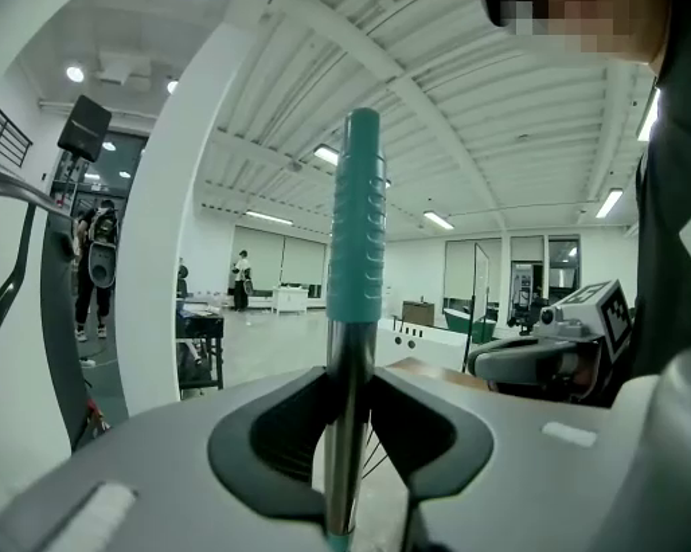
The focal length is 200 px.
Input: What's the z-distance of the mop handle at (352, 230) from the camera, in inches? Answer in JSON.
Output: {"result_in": 4}
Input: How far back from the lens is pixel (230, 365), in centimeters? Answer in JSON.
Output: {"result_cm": 224}
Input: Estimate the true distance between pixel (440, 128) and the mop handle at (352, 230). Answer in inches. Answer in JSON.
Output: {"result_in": 90}
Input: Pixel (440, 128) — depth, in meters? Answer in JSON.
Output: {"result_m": 1.61}
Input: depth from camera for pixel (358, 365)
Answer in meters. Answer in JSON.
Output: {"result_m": 0.09}
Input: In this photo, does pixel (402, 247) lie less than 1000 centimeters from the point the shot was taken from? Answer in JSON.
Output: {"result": true}
